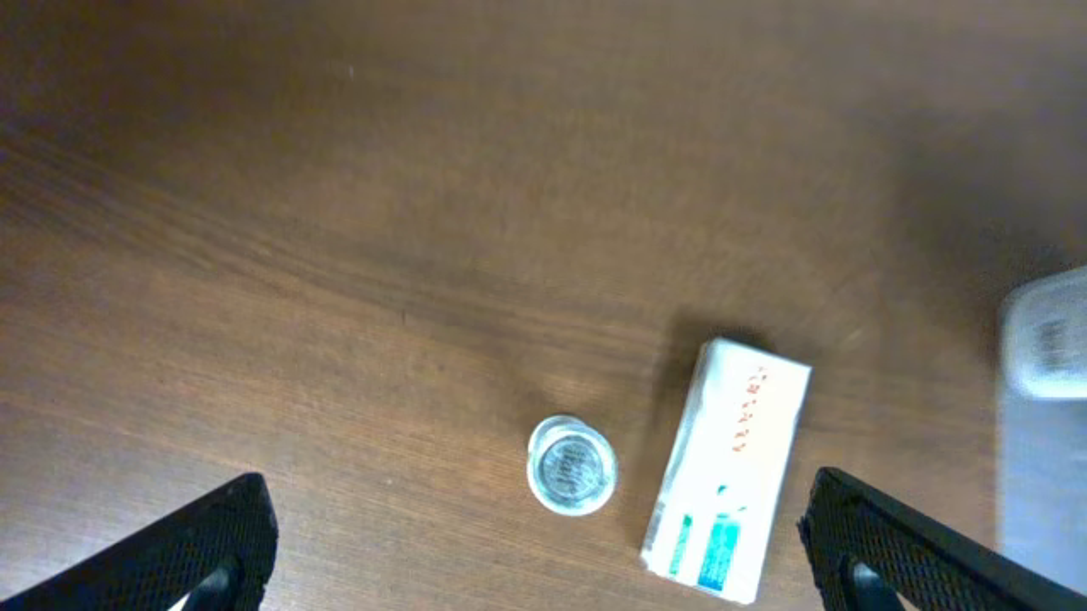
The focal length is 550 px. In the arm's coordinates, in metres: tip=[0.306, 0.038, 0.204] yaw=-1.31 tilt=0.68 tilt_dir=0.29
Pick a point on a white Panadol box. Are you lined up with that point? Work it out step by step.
White Panadol box: pixel (707, 537)
Going straight down, the gripper lands at: (546, 470)
Offset right in the picture ≈ 0.078 m
Offset up in the picture ≈ -0.038 m
Picture right, in the arm's axes = (cos(yaw), sin(yaw)) = (cos(-1.31), sin(-1.31)) = (0.258, -0.966)
Picture up, in the arm's axes = (-sin(yaw), cos(yaw)) = (0.966, 0.258)
Move = offset right · picture right + offset up · picture up = 0.078 · (0.258, -0.966) + (-0.038) · (0.966, 0.258) = (-0.017, -0.085) m
Target = tip + move = (0.306, 0.038) + (-0.017, -0.085) = (0.289, -0.047) m
Distance to move = √((-0.017)² + (-0.085)²) = 0.087 m
Lined up (within 0.02 m)? 0.087 ≥ 0.02, so no
